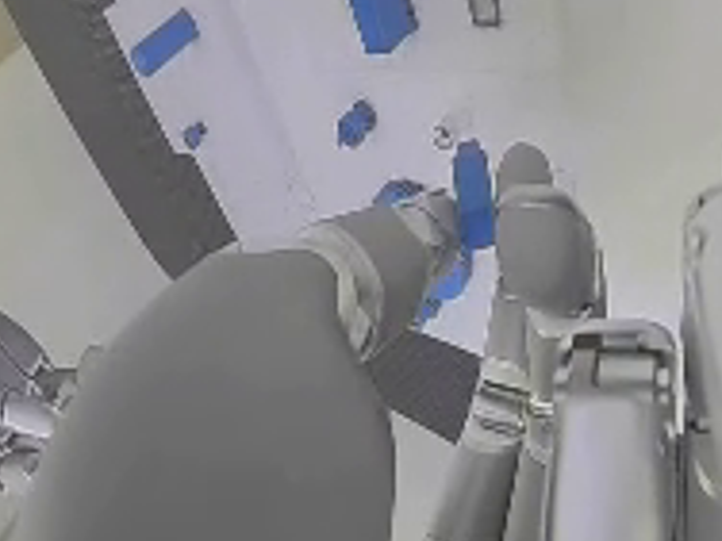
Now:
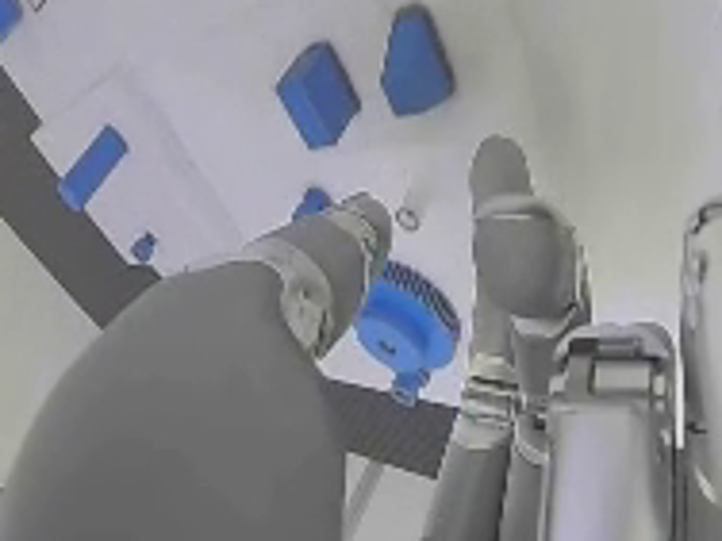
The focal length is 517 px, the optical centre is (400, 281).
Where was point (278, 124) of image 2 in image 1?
[342, 29]
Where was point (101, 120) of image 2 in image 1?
[177, 3]
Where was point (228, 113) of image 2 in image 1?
[298, 15]
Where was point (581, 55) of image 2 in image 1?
[612, 15]
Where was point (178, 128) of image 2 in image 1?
[249, 23]
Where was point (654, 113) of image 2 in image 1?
[669, 79]
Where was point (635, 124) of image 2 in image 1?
[652, 87]
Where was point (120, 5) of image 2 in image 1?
out of view
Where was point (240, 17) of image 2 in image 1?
out of view
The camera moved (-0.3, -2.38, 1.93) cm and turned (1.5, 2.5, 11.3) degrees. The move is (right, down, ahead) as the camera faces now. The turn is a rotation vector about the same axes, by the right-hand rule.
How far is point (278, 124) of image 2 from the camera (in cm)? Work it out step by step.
Same point in image 1: (342, 29)
Lens distortion: too large to triangulate
Depth by eye: about 18.8 cm
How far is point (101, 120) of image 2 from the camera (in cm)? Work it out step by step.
Same point in image 1: (177, 3)
Lens distortion: too large to triangulate
Depth by eye: about 23.2 cm
